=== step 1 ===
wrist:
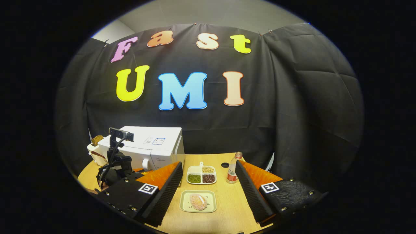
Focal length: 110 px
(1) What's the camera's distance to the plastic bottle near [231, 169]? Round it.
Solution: 40 cm
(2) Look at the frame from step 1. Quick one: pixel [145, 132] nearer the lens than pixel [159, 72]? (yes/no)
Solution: yes
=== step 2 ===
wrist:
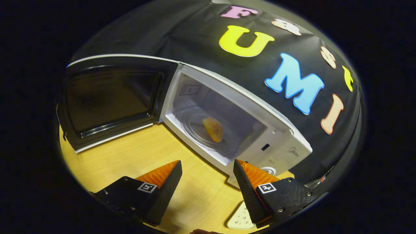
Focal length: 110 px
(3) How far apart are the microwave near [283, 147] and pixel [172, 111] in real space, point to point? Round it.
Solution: 34 cm
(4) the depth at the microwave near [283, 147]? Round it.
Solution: 15 cm
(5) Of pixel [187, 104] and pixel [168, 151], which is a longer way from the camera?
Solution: pixel [187, 104]
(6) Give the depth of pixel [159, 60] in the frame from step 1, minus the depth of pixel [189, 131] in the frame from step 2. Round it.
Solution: 27 cm
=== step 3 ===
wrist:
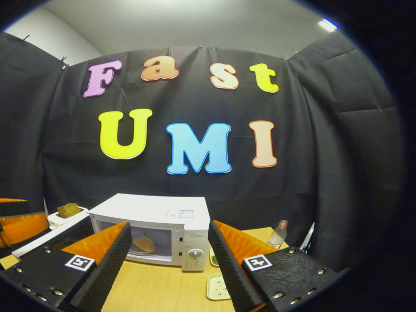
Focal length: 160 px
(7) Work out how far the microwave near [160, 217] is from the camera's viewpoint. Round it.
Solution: 42 cm
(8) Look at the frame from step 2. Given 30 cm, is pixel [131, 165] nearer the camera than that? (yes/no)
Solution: yes
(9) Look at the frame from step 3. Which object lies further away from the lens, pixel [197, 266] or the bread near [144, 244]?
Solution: the bread near [144, 244]
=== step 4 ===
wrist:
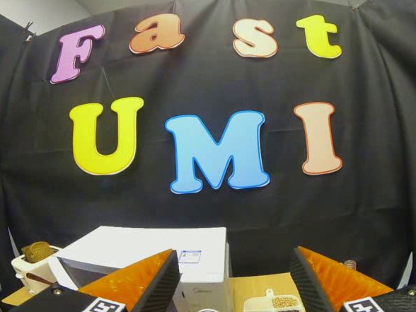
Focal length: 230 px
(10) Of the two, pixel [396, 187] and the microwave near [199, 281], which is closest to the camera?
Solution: the microwave near [199, 281]
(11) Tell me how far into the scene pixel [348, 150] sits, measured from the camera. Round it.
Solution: 71 cm
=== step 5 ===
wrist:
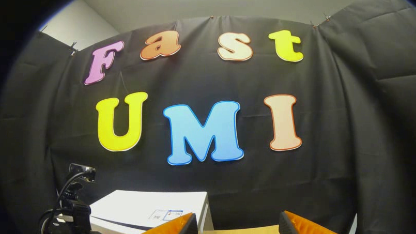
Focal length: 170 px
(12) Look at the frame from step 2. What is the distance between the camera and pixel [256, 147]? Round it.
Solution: 21 cm
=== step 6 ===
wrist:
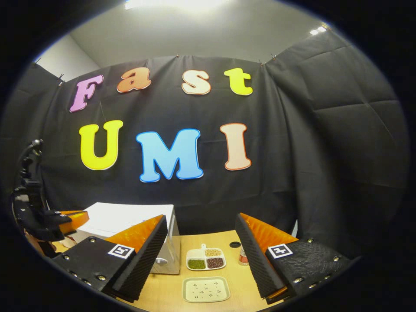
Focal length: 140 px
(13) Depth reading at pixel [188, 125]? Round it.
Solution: 73 cm
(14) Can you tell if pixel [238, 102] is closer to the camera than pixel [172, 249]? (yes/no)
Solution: no
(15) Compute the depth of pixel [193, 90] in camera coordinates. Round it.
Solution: 75 cm
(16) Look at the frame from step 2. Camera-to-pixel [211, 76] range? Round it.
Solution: 22 cm
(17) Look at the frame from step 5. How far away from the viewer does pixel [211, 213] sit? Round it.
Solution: 63 cm
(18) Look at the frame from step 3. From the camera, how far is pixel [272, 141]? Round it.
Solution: 85 cm
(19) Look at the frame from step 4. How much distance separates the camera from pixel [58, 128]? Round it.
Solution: 80 cm
